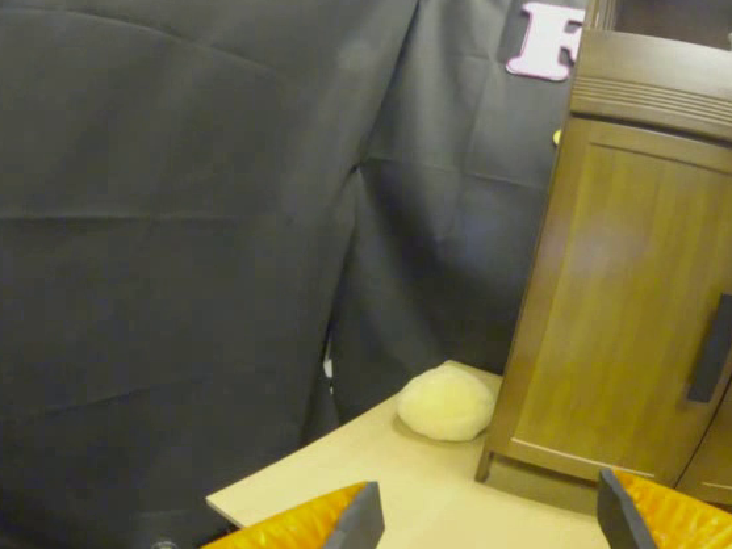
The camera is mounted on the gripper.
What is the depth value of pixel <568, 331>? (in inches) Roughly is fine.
20 in
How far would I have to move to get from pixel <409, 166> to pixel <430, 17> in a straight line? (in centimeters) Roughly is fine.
56 cm
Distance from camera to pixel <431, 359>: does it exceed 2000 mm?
no
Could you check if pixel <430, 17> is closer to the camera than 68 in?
yes
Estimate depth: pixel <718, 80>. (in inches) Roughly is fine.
14 in
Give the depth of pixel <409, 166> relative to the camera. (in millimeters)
1132 mm
